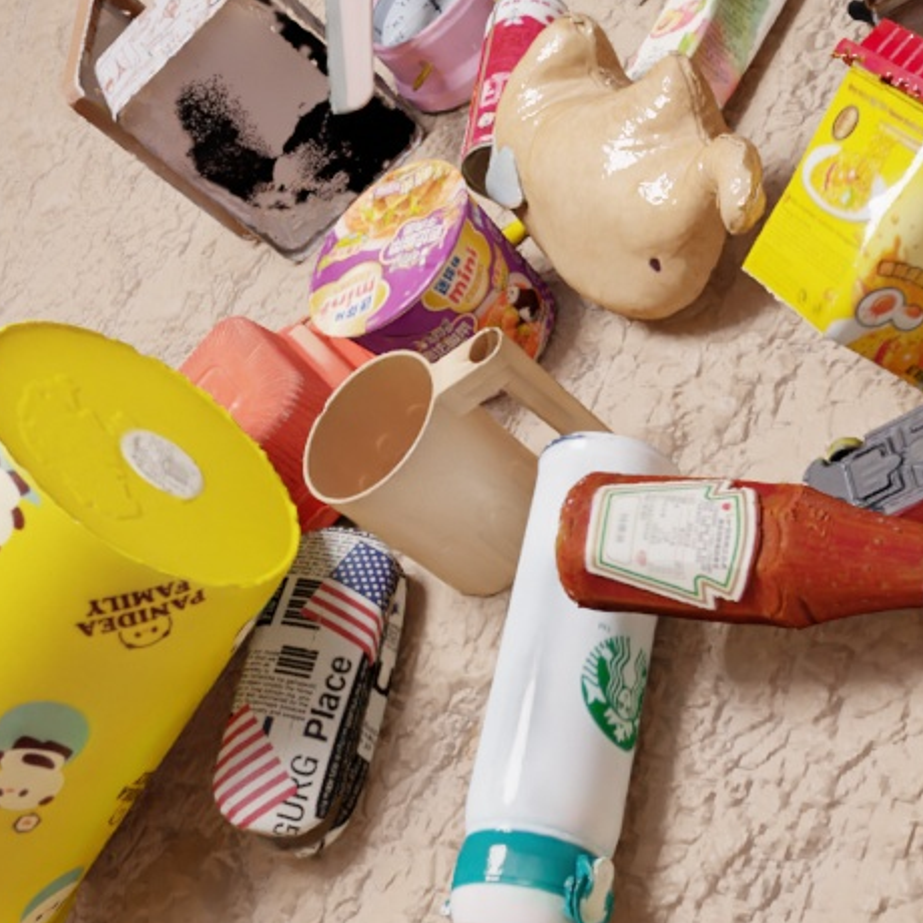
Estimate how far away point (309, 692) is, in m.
0.862
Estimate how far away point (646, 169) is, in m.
0.873
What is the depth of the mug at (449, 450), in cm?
89.3
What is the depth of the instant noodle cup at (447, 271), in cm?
99.0
